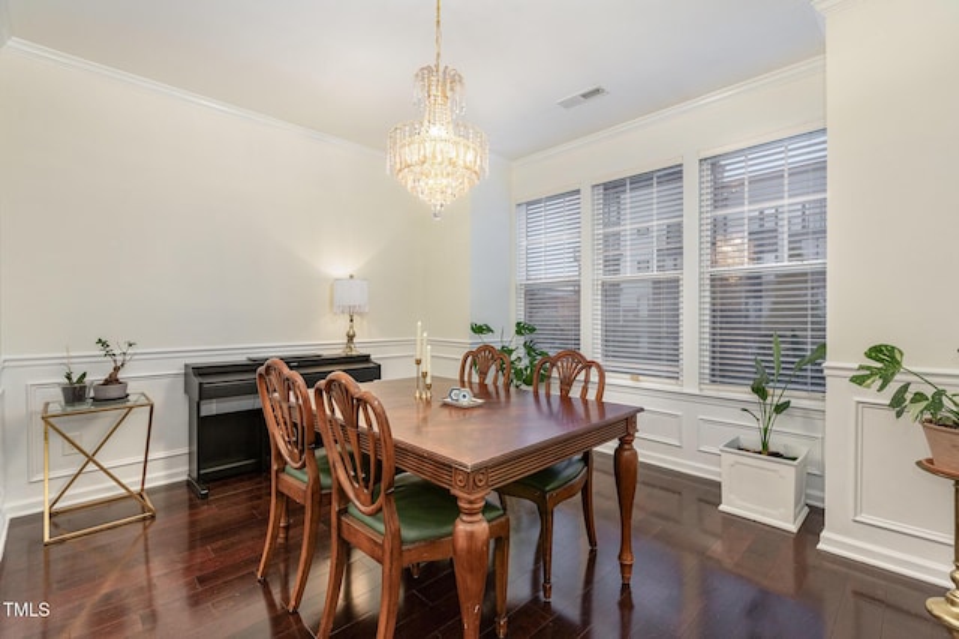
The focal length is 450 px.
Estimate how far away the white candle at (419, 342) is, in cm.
243.0
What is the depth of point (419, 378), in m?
2.523
